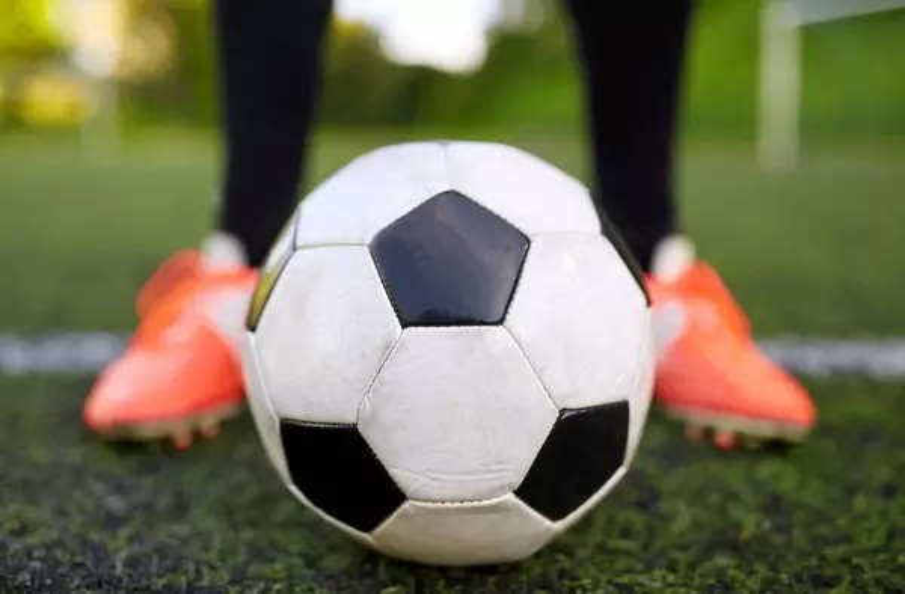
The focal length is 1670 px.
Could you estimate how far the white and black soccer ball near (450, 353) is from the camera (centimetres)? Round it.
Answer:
about 81 cm
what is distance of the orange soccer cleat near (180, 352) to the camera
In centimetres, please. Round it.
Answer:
about 112 cm
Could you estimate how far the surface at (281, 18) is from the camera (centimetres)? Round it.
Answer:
about 118 cm
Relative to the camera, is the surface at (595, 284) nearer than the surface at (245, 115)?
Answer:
yes
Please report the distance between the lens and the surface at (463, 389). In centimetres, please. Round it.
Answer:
about 81 cm
